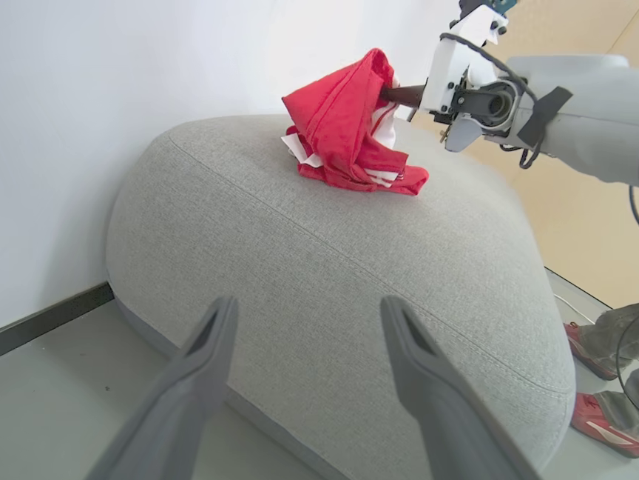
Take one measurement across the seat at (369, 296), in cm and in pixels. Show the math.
Real span ≈ 51.2 cm
Opposite edges: (160, 135), (560, 442)
Span in pixels = sqrt((560 - 160)^2 + (442 - 135)^2) = 504 px
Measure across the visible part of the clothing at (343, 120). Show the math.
Real span ≈ 13.0 cm
Opposite edges: (328, 74), (367, 191)
Span in pixels = sqrt((367 - 328)^2 + (191 - 74)^2) = 123 px
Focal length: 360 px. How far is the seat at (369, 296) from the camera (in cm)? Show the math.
Distance from the camera = focal length * real span / span in pixels = 360 * 51.2 / 504 = 36.6 cm
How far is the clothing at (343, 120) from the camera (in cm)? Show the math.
Distance from the camera = focal length * real span / span in pixels = 360 * 13.0 / 123 = 38.0 cm
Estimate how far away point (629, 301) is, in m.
1.633
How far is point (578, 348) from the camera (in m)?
1.110
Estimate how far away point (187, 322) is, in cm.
42.0
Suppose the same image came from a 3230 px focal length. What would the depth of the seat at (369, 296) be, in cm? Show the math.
Distance from the camera = focal length * real span / span in pixels = 3230 * 51.2 / 504 = 328.1 cm
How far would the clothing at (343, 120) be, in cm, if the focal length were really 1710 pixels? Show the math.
Distance from the camera = focal length * real span / span in pixels = 1710 * 13.0 / 123 = 180.7 cm
